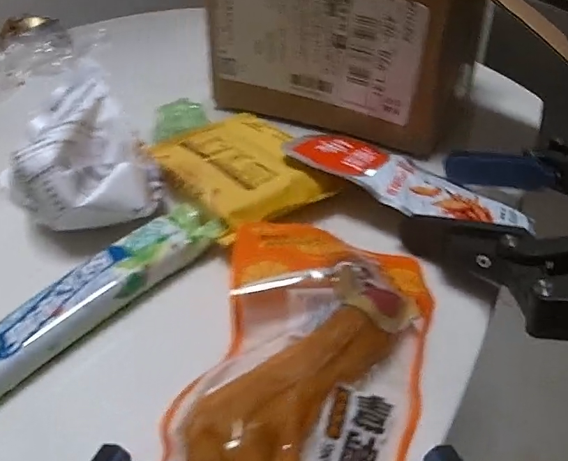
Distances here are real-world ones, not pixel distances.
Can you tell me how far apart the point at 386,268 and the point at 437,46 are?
0.413 feet

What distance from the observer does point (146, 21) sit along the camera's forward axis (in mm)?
642

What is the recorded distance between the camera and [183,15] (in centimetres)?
65.9

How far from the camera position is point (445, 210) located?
19.0cm

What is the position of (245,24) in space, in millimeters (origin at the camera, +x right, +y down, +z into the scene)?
(-22, -132, 247)

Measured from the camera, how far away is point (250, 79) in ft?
0.891

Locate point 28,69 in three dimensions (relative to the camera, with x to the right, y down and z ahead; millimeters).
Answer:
(-316, -227, 453)

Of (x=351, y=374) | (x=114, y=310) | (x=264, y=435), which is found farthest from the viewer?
(x=114, y=310)

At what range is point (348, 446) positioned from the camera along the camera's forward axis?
0.114 m

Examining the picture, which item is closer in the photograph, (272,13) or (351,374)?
(351,374)

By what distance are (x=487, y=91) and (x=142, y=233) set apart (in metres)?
0.359

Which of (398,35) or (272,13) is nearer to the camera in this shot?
(398,35)

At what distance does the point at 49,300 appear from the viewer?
5.65 inches

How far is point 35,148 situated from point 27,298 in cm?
6.6

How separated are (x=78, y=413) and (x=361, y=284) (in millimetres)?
106

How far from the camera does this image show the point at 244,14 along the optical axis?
0.243 m

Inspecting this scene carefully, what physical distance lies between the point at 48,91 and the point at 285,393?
42.8cm

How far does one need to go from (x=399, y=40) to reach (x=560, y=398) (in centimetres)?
96.5

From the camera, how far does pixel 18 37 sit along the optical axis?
468 millimetres

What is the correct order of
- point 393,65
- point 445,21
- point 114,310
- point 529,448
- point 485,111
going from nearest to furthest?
point 114,310, point 445,21, point 393,65, point 485,111, point 529,448

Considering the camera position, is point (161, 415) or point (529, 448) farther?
point (529, 448)

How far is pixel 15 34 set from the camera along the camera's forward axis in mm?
475

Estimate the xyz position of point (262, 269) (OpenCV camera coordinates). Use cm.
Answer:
(-0.7, 1.4, 14.8)
